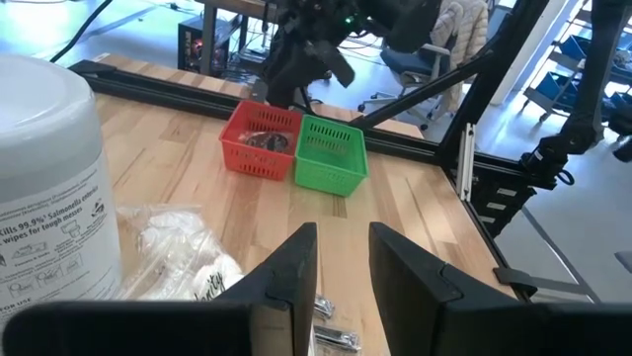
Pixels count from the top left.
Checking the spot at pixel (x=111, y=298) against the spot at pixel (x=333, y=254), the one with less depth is the spot at pixel (x=111, y=298).
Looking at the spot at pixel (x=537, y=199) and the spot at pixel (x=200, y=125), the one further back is the spot at pixel (x=537, y=199).
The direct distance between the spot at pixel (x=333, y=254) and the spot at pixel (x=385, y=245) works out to 13.1 inches.
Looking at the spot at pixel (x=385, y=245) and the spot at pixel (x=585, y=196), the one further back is the spot at pixel (x=585, y=196).
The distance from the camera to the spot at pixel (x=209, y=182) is 18.1 inches.
